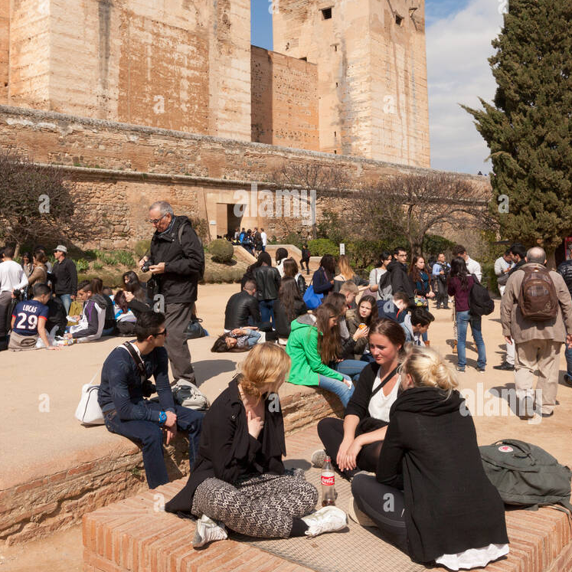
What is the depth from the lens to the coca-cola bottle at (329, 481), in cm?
339.6
